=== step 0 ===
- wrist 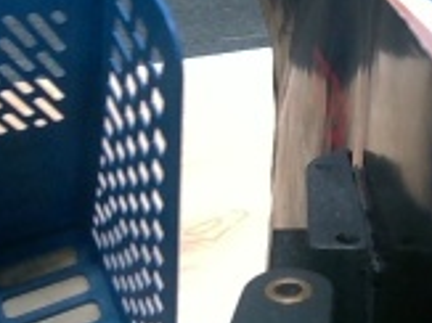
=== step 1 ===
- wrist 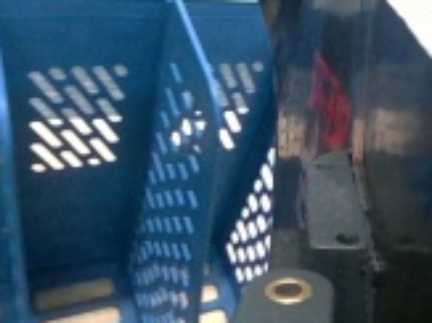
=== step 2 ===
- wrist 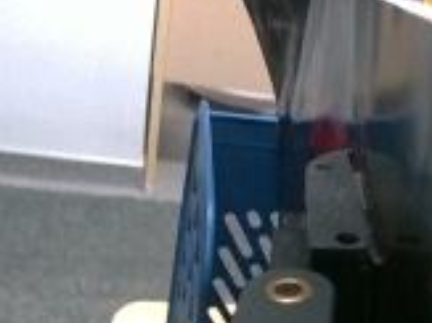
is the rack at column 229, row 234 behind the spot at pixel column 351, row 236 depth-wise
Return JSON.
{"answer": true}
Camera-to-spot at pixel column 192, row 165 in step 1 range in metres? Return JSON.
{"answer_m": 0.289}
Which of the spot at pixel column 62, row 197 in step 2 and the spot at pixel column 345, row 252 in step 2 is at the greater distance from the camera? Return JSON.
{"answer": "spot at pixel column 62, row 197 in step 2"}
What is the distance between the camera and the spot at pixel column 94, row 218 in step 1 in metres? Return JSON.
{"answer_m": 0.429}
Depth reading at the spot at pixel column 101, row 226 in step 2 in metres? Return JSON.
{"answer_m": 1.540}
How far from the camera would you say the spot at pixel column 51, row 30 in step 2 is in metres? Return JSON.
{"answer_m": 1.472}
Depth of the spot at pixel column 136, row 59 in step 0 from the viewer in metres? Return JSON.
{"answer_m": 0.271}
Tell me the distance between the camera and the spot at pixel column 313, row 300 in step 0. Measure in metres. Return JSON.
{"answer_m": 0.069}
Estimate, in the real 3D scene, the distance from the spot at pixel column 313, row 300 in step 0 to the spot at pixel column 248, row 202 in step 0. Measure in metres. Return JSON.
{"answer_m": 0.455}
